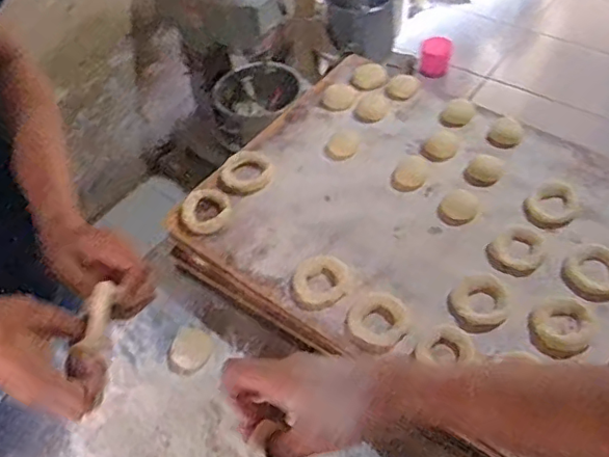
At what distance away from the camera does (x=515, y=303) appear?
2.102 feet

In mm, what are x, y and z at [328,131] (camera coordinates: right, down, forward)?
(35, -139, 850)

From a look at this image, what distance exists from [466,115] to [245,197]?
335mm

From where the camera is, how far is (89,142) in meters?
2.04

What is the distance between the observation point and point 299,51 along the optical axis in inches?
87.46

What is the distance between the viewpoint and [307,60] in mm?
2246

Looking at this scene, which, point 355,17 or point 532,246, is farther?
point 355,17

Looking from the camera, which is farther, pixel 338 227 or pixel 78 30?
pixel 78 30

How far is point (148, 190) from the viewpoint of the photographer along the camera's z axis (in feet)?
7.28

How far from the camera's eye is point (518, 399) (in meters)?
0.59

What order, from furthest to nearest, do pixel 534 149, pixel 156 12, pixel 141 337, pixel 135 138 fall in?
pixel 135 138, pixel 156 12, pixel 534 149, pixel 141 337

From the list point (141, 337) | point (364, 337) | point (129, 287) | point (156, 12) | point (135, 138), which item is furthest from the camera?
point (135, 138)

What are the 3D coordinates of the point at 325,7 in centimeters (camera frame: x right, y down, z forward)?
(7.8, -81.2, 218.3)

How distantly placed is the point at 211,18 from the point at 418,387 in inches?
59.49

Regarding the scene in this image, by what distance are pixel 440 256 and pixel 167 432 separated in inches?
14.22

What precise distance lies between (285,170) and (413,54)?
196.6 cm

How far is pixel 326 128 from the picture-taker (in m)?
0.86

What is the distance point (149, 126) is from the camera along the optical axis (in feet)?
6.86

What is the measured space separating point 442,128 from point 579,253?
0.26m

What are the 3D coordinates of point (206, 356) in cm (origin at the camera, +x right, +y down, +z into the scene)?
(-11.4, 14.9, 68.7)

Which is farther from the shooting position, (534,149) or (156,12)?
(156,12)

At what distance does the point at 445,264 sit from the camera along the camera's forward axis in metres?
0.69

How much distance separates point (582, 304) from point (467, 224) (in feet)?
0.51
